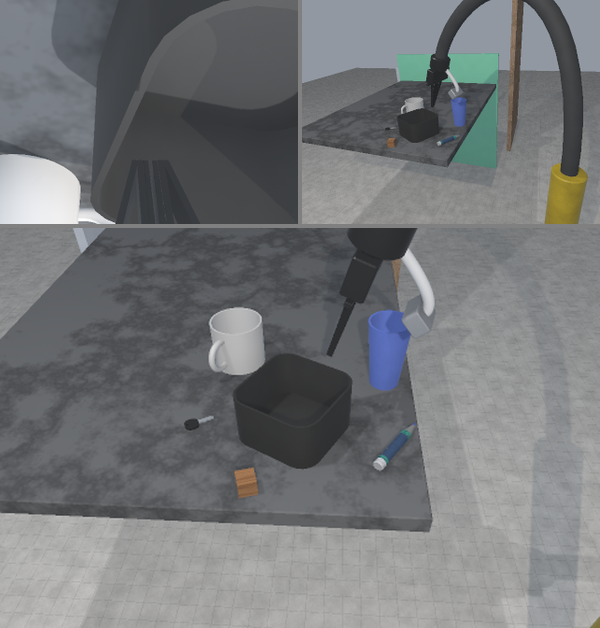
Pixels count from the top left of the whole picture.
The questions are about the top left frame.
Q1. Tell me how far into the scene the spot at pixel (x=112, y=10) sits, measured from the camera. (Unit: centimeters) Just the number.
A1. 19.9

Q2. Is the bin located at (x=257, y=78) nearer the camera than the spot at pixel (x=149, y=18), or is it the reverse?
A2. spot at pixel (x=149, y=18)

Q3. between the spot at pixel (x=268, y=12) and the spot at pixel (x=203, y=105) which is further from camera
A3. spot at pixel (x=203, y=105)

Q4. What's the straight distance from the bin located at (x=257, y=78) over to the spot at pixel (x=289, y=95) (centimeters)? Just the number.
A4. 2.5

